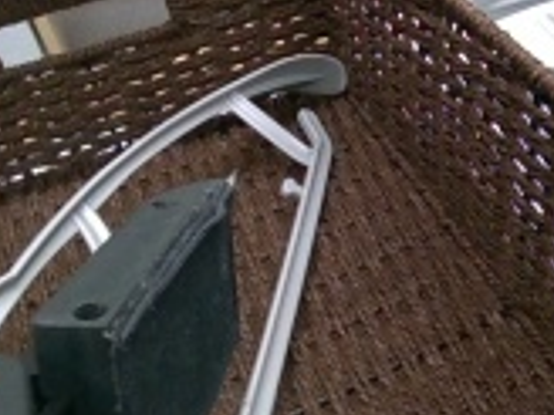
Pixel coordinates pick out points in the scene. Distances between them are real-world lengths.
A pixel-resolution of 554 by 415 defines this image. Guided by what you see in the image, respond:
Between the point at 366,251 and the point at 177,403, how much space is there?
0.799 feet

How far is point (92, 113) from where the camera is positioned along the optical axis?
0.38 m

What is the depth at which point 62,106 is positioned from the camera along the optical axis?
14.83 inches

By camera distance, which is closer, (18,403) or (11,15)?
(18,403)

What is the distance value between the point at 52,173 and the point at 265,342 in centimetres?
17.2

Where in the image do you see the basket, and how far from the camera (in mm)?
(474, 170), 280 mm

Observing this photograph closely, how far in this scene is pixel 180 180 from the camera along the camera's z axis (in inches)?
15.01

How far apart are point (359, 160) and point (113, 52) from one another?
5.12 inches

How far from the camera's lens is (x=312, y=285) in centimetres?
31.6

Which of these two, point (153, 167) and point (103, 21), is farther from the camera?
point (103, 21)

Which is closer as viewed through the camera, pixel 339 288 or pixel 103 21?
pixel 339 288

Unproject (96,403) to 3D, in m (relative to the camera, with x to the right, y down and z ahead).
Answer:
(-0.016, 0.018, 0.073)

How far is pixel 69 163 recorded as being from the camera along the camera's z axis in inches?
15.57

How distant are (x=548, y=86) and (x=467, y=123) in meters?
0.06

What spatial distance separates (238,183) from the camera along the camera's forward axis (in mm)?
373

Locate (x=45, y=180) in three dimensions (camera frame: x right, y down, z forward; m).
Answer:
(-0.115, -0.014, 0.396)

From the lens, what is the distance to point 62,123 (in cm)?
38.3

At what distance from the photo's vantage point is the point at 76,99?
14.81 inches

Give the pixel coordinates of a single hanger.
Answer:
(292, 278)
